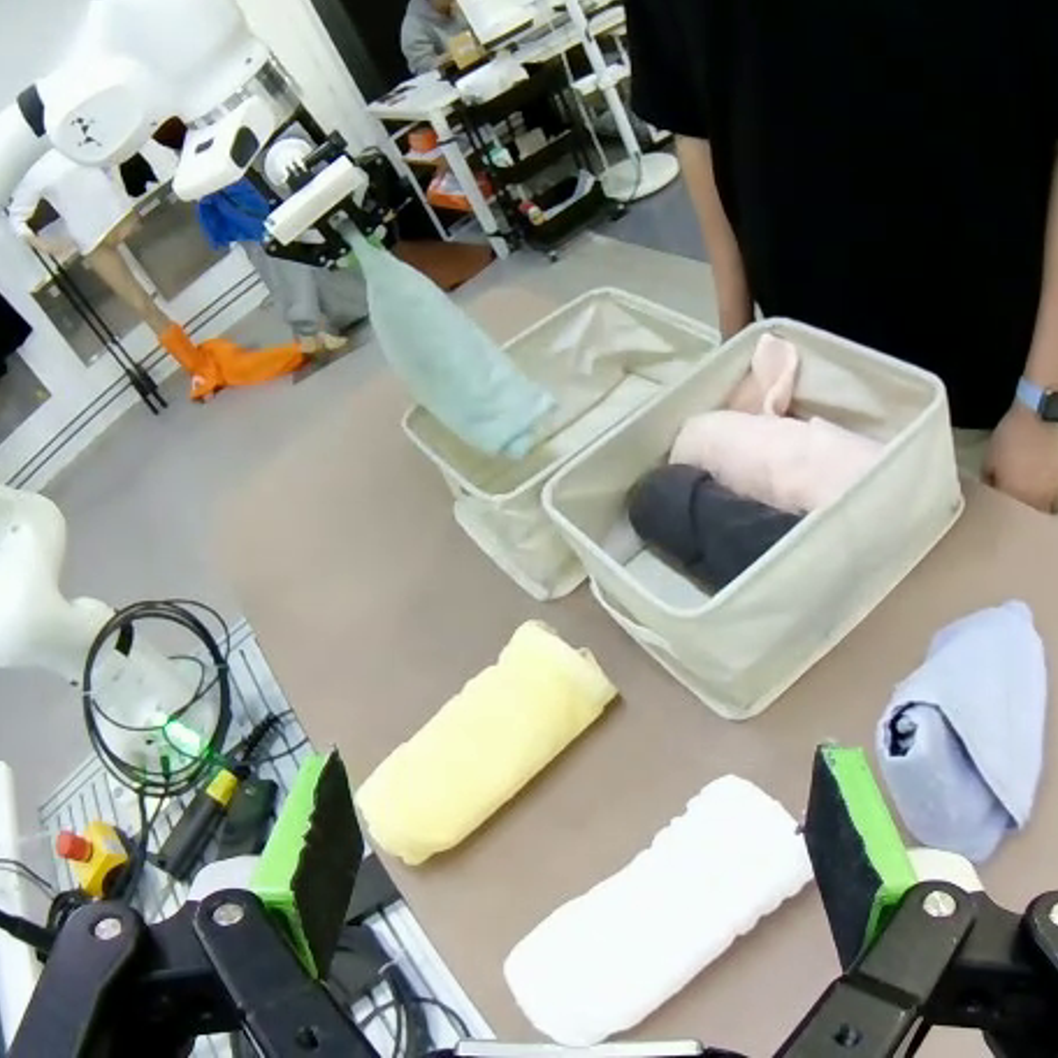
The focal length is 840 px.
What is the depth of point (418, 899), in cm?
62.5
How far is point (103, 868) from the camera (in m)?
0.879
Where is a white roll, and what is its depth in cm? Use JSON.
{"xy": [657, 906], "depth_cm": 49.2}
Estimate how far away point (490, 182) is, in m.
3.103
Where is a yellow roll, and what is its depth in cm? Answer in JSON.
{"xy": [486, 736], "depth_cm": 62.9}
